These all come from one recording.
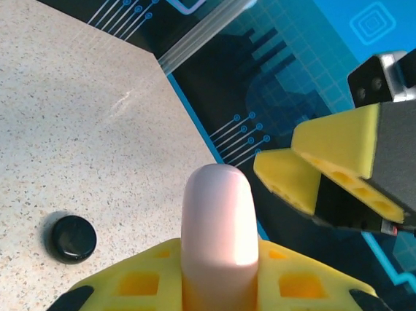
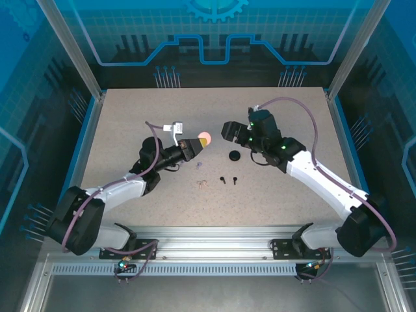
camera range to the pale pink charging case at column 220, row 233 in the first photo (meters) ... 0.068
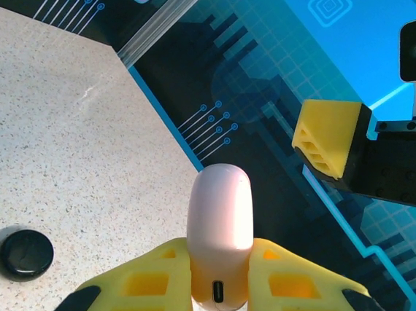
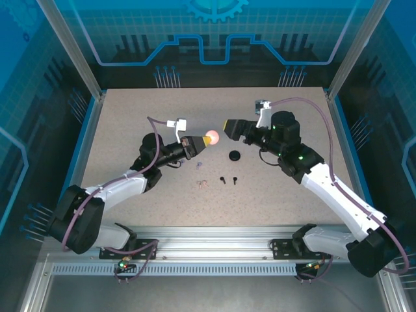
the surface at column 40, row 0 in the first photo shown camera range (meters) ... 0.492
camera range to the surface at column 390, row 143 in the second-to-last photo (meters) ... 0.196
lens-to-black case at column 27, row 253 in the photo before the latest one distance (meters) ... 0.270
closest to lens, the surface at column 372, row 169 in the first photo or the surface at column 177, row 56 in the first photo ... surface at column 372, row 169 in the first photo
